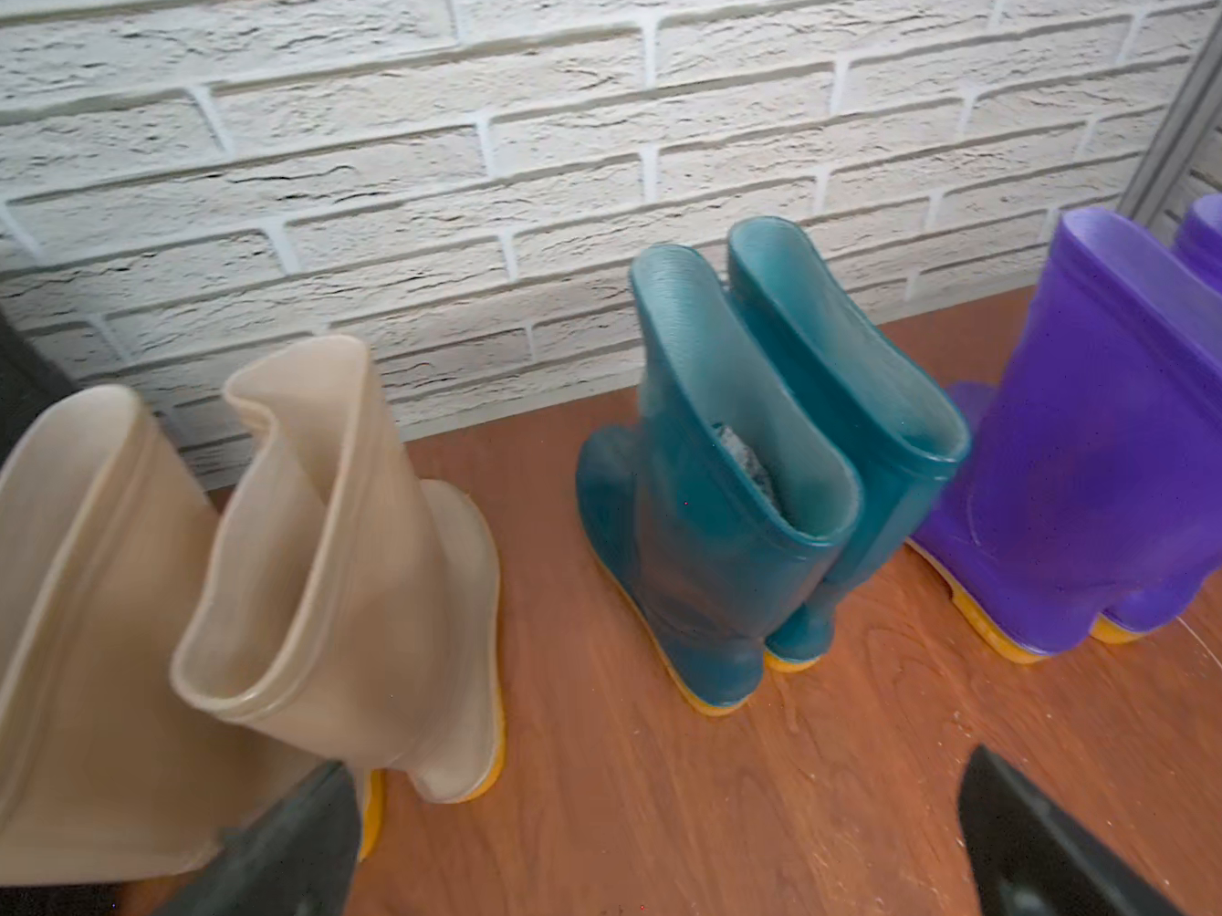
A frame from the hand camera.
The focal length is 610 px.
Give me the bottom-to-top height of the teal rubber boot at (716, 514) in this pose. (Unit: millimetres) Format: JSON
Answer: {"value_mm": 274}
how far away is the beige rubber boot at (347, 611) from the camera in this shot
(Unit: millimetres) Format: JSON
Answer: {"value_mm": 230}
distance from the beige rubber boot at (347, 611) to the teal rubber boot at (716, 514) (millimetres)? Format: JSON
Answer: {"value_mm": 146}
